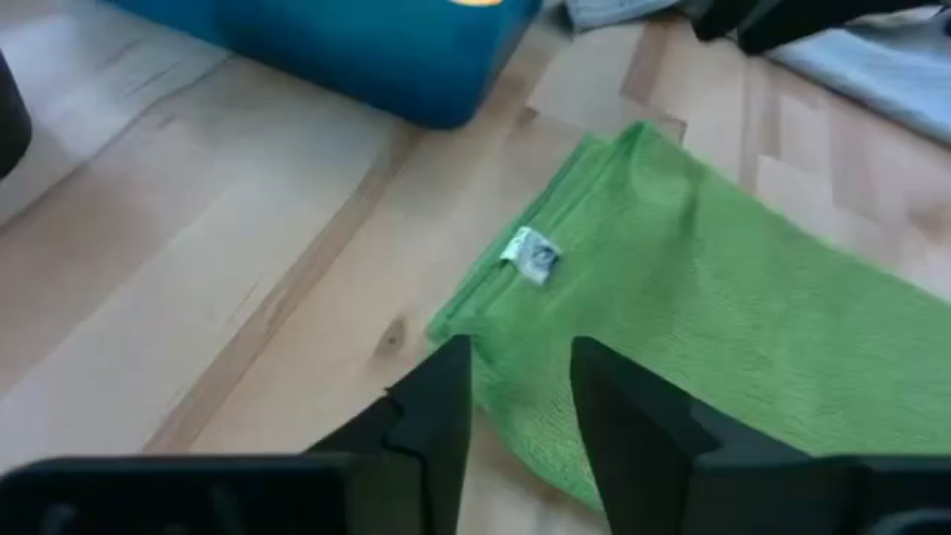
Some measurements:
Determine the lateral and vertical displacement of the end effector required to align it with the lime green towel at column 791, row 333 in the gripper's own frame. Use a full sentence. To line the gripper up with the lime green towel at column 791, row 333 in its own frame, it should move 122 millimetres right and 38 millimetres down.
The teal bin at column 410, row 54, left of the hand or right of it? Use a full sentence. Compared with the jaws, the teal bin is off to the left.
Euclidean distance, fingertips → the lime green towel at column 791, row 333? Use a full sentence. The separation between the fingertips and the lime green towel measures 154 millimetres.
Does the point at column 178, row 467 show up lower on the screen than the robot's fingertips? Yep.
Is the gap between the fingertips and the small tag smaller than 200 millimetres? Yep.
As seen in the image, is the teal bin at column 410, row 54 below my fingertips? Nope.
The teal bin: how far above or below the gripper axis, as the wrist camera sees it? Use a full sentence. Relative to where the jaws point in the wrist view, the teal bin is 73 millimetres up.
